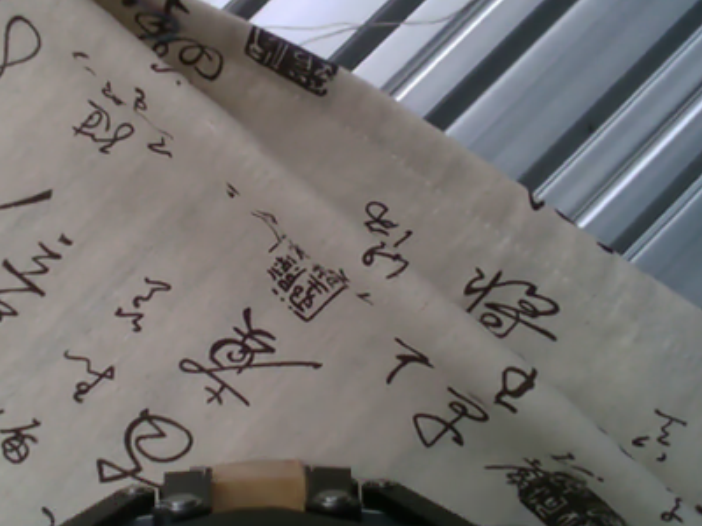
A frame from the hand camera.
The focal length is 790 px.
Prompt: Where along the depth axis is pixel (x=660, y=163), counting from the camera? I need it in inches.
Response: About 11.9 inches

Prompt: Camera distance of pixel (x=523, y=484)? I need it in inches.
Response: About 11.2 inches

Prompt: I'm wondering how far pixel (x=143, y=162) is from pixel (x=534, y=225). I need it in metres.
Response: About 0.140 metres

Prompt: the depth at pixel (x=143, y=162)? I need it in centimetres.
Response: About 27.4 centimetres

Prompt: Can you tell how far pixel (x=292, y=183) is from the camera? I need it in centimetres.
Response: About 23.9 centimetres

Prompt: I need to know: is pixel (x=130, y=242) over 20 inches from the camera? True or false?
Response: False

